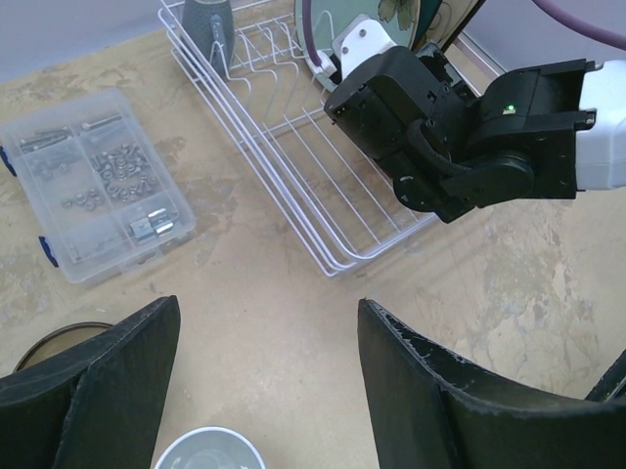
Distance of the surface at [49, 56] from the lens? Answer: Looks like 51.9 cm.
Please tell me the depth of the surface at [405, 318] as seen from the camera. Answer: I'd say 47.7 cm.
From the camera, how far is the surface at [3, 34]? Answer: The depth is 46.9 cm.
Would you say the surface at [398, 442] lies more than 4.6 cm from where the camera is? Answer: Yep.
